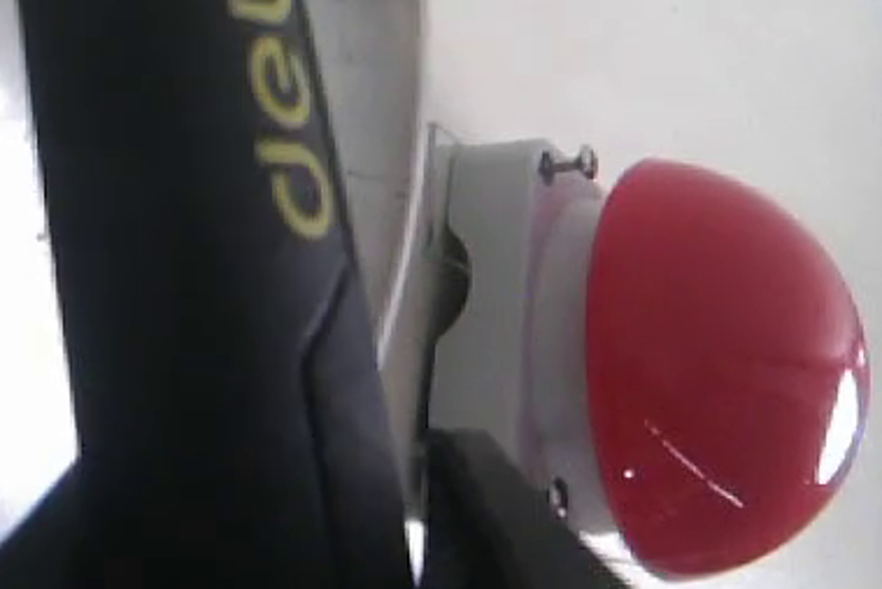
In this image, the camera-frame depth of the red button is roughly 22cm.
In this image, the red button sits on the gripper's right.
